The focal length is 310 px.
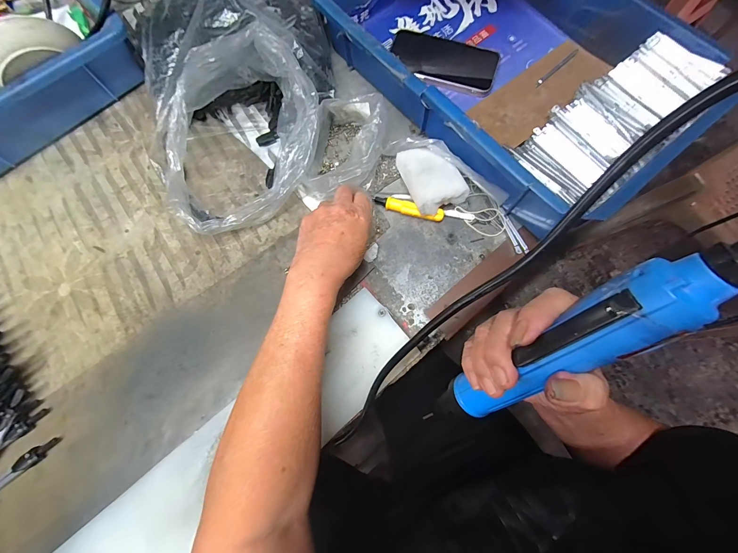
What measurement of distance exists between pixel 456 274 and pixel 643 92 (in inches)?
11.20

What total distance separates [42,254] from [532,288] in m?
1.10

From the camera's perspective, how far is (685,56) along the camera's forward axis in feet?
1.11

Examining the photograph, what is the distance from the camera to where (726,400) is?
83.7cm

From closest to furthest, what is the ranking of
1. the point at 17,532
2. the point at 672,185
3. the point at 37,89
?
the point at 17,532, the point at 37,89, the point at 672,185

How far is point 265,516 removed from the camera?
19.2 centimetres

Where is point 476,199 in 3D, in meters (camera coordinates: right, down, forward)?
(0.132, -0.095, 0.380)

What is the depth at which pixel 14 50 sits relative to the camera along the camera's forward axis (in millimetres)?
314

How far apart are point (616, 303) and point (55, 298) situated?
0.52 m

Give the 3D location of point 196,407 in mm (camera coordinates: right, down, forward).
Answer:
(-179, 136, 321)

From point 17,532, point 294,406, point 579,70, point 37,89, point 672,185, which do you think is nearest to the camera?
point 294,406

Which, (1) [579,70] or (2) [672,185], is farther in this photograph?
(2) [672,185]

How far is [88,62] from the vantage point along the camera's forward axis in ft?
1.16

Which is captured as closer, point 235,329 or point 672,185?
point 235,329

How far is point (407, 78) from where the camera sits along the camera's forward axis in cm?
33.3

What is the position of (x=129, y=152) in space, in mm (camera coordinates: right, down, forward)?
(-311, -160, 402)

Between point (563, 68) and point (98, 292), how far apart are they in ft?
2.11

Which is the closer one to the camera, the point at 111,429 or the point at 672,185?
the point at 111,429

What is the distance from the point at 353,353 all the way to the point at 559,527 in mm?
205

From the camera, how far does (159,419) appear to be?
31.8 centimetres

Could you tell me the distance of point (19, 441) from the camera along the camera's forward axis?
0.31m

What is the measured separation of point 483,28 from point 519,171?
282 millimetres

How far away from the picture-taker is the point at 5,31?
307 mm
